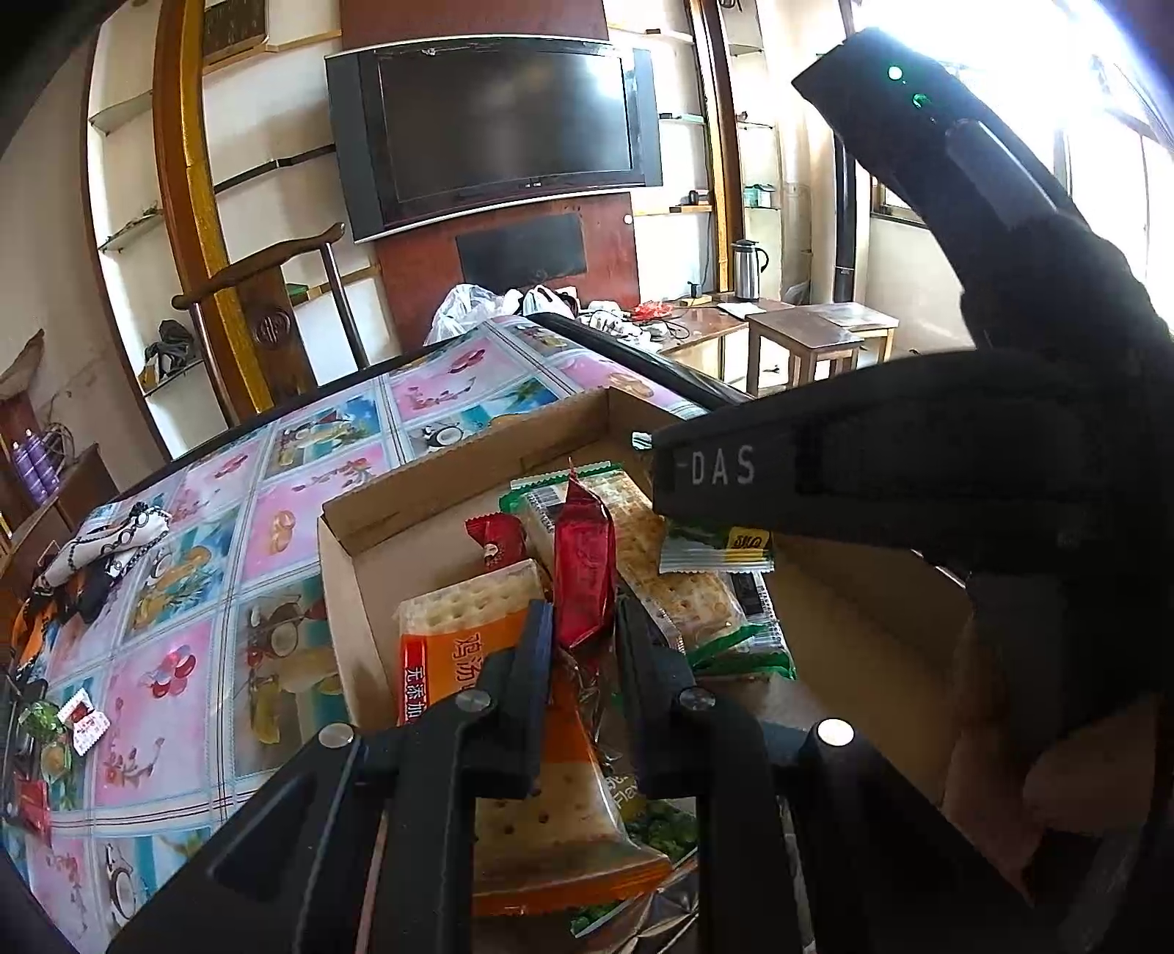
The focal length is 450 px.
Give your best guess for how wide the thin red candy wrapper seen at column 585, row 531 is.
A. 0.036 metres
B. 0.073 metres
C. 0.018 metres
C

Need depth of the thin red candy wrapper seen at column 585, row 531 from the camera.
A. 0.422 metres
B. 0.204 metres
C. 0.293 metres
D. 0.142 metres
D

